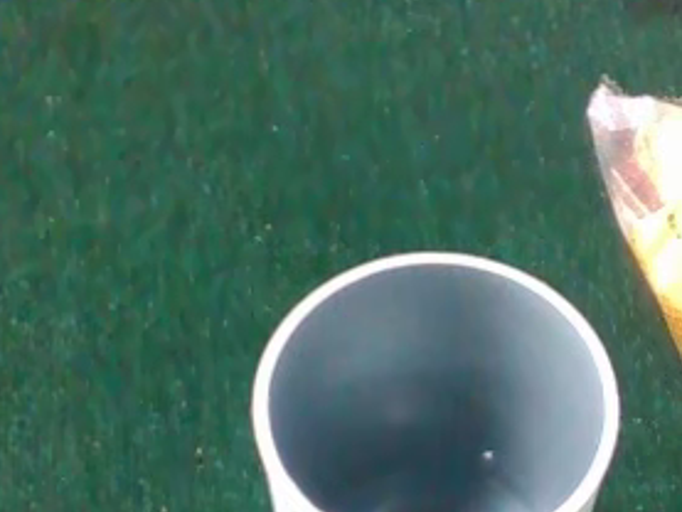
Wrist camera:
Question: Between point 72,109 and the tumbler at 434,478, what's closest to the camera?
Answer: The tumbler at 434,478.

